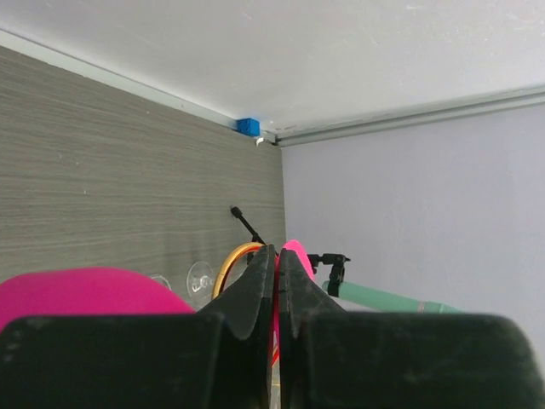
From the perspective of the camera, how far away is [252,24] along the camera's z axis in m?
0.42

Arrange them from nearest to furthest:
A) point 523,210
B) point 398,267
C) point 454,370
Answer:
point 454,370 → point 523,210 → point 398,267

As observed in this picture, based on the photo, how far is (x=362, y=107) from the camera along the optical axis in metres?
0.77

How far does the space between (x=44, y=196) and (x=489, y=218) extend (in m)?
0.78

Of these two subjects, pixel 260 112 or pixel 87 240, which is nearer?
pixel 87 240

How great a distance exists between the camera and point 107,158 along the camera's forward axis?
0.49m

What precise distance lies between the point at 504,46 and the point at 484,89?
19.4cm

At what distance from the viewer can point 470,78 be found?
2.067 feet

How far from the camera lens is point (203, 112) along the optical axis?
693mm

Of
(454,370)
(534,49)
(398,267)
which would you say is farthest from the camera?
(398,267)

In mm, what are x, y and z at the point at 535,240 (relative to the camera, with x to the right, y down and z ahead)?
(516, 71, 705)

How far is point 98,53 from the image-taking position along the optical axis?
47.1cm

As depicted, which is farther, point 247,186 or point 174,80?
point 247,186

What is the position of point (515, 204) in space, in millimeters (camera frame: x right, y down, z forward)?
(488, -1, 722)

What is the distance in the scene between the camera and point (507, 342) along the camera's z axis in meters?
0.03

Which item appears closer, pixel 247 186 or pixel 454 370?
pixel 454 370

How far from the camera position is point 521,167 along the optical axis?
2.357 feet

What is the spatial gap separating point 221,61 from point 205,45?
52mm

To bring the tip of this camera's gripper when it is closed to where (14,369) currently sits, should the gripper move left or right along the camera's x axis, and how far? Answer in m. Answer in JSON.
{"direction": "left", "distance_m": 0.022}

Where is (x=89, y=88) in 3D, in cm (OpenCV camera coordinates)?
(-23.3, -14.8, 47.2)

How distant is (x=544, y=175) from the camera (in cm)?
70.0

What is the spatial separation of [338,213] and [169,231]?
453 millimetres

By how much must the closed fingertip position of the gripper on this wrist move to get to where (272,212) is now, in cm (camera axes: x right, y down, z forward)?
(0.1, 0.1, 72.7)

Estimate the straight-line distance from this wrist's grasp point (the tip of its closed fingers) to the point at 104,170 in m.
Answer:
0.40

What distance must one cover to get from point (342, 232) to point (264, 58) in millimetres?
500

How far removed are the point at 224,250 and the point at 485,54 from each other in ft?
1.75

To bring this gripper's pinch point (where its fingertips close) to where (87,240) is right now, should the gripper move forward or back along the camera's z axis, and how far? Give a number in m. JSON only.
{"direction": "forward", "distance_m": 0.303}
